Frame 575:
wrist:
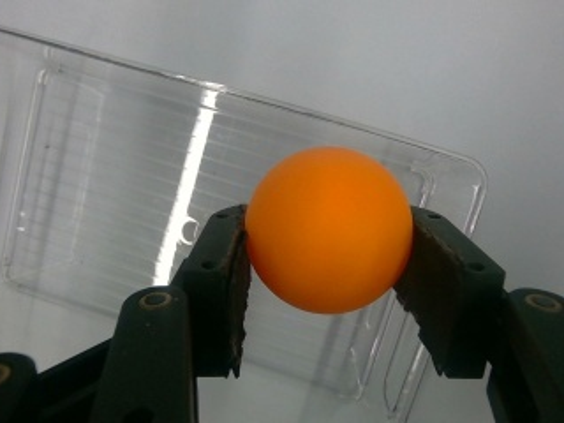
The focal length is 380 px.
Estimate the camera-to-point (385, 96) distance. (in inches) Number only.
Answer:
8.8
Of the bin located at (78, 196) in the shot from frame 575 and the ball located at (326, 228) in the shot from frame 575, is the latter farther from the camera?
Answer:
no
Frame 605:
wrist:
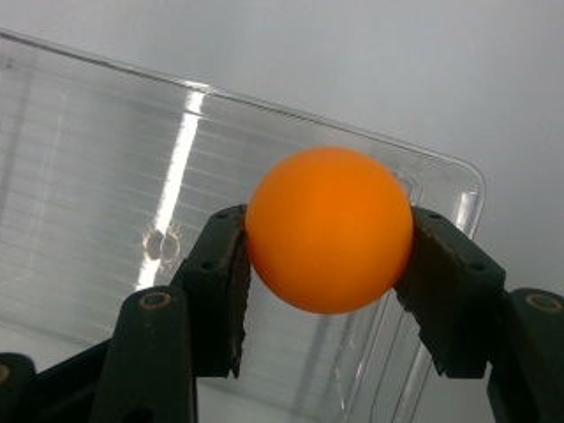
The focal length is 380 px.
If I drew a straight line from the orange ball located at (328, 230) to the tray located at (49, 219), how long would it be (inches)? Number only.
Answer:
8.4
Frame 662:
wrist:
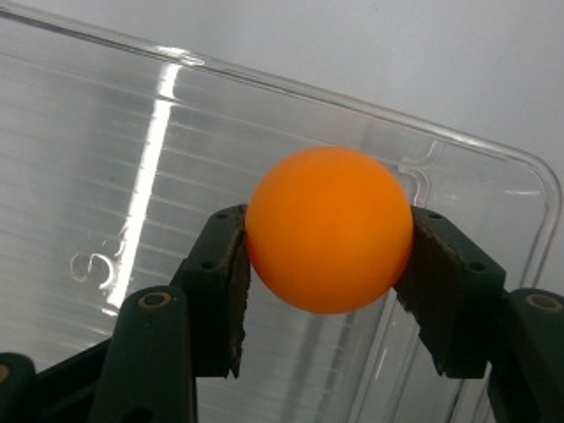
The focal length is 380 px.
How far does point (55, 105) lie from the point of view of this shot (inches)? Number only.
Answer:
6.3
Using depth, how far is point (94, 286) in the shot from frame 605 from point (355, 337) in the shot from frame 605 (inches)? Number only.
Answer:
6.2
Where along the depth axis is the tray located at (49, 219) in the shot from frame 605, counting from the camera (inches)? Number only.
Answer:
9.0
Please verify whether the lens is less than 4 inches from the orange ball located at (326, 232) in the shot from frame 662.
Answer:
yes
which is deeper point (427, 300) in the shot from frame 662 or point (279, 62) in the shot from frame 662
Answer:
point (279, 62) in the shot from frame 662
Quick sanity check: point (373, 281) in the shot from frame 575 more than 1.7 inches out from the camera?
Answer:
yes
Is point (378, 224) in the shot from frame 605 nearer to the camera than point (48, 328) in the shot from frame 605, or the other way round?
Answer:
point (378, 224) in the shot from frame 605
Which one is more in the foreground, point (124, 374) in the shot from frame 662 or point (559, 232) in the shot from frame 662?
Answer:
point (124, 374) in the shot from frame 662
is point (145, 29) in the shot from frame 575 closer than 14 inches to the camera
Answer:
yes
